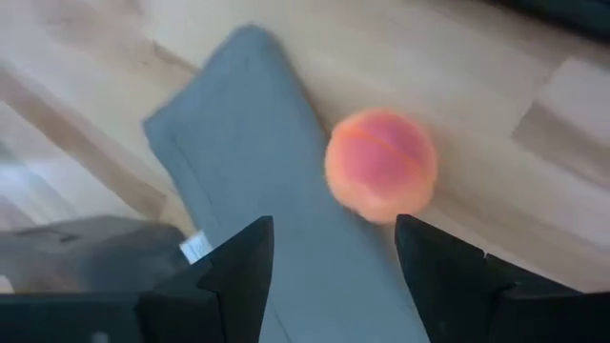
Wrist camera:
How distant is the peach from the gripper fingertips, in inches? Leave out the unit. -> 1.5
